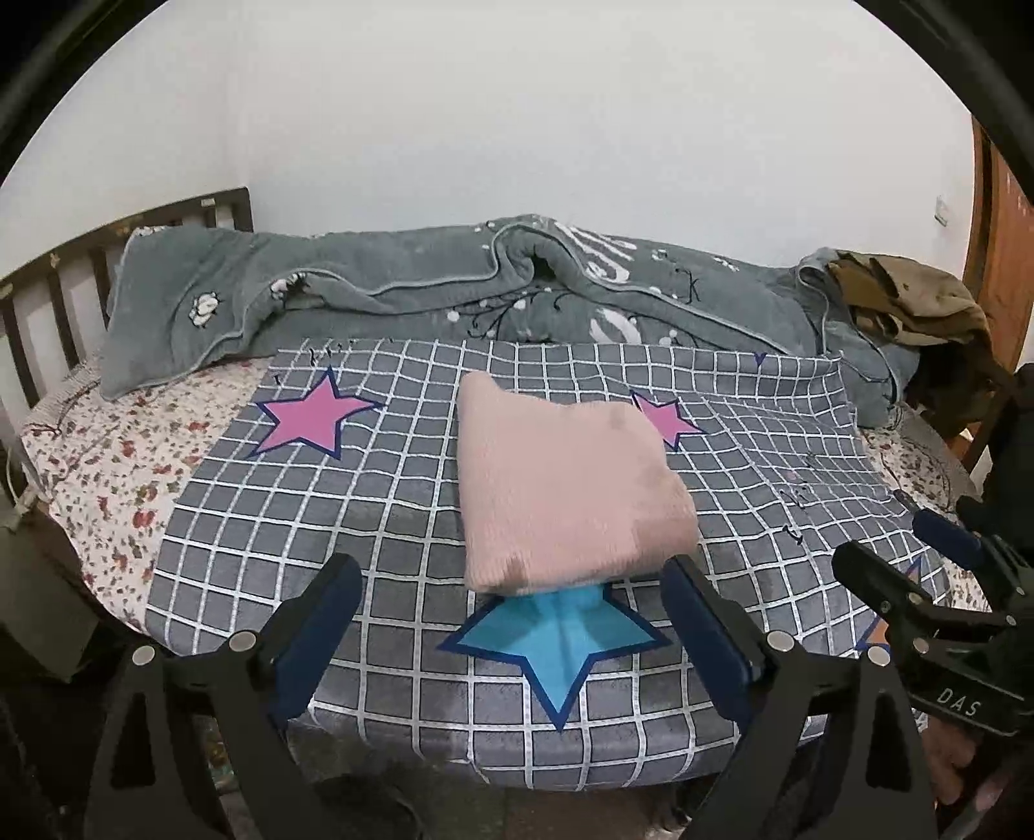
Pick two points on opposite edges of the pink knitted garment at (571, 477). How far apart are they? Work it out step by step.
True size: about 18.4 cm
Edges: (459, 485), (671, 470)
Apparent size = sqrt((671 - 459)^2 + (485 - 470)^2) = 213 px
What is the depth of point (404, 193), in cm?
86.0
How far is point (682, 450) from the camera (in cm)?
47.9
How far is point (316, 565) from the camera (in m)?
0.301
